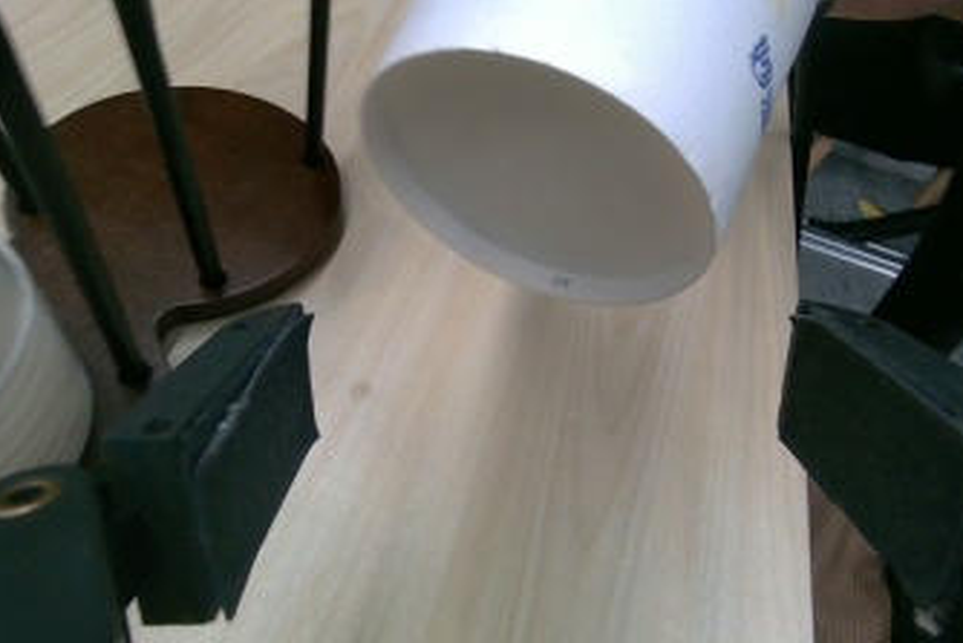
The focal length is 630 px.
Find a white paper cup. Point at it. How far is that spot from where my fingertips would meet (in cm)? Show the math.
Where the fingertips would meet: at (541, 338), depth ≈ 11.4 cm
White paper cup: at (569, 102), depth ≈ 7.1 cm
Ahead = object depth − fingertip depth = 7.1 − 11.4 = -4.3 cm
Right of the fingertips ≈ 0.0 cm
Down from the fingertips ≈ -3.0 cm
Total distance = √(ahead² + right² + down²) = √((-4.3)² + 0.0² + (-3.0)²) = 5.2 cm
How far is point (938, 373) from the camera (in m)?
0.07
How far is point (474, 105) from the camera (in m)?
0.08
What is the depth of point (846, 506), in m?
0.08
